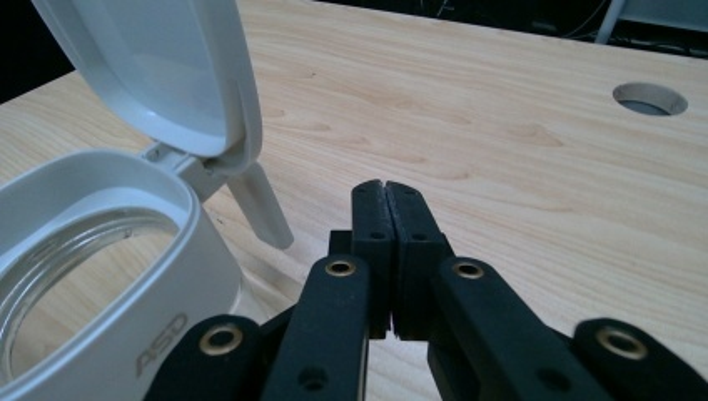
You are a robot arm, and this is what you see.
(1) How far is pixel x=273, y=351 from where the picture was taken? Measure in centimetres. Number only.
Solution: 6.5
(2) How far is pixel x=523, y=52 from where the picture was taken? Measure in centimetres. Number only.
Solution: 35.7
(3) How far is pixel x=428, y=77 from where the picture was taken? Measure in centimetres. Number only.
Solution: 33.9
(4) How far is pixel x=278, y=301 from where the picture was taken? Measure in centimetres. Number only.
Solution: 19.6
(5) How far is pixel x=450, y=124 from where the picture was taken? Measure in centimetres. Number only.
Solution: 28.8
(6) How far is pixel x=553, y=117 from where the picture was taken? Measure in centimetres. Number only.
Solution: 28.3
